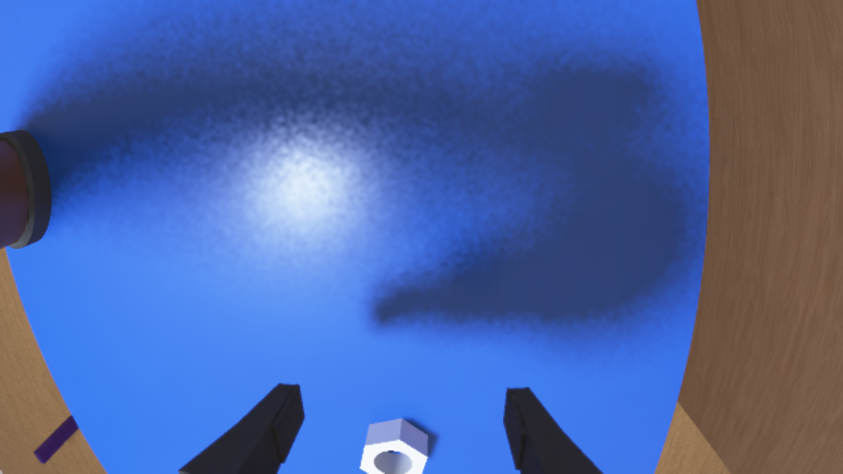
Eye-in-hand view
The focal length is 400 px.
Report the horizontal and vertical correction that brings the gripper in line with the nut. Report lengths in centimetres. Answer in JSON. Count right and down as positive.

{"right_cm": -0.7, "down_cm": 6.6}

Report the horizontal and vertical correction that brings the gripper in line with the spot at pixel (x=638, y=454). Report lengths in centimetres. Answer in JSON. Positive means right and down.

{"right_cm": 17.2, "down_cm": 11.8}

Report the horizontal and vertical correction that brings the gripper in line with the spot at pixel (x=626, y=249). Report lengths in centimetres. Answer in JSON. Count right and down as positive.

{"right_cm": 11.9, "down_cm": -4.7}

From the jaws, how far left or right is the spot at pixel (x=40, y=332)? Report lengths in centimetres. Answer in JSON. Use signs: + is right.

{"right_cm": -33.4}

What is the remaining forward travel for the fingers to reach the nut? Report lengths in centimetres. Answer in JSON.

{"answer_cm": 5.7}

